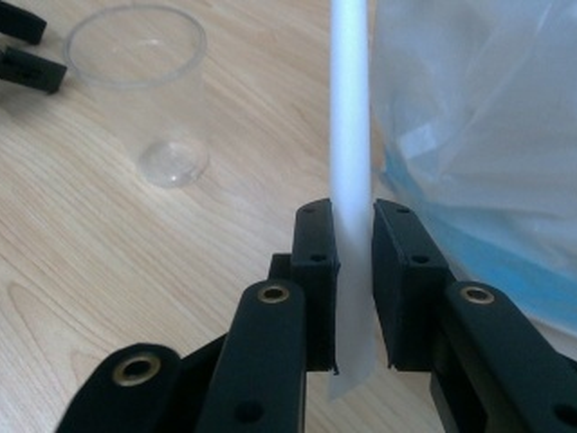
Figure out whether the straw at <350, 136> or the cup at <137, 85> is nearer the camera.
straw

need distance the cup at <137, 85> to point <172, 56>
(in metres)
0.067

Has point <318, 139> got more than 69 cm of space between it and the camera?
no

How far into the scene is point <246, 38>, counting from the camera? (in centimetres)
36.7

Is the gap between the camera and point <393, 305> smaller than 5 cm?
no

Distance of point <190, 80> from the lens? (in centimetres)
20.8

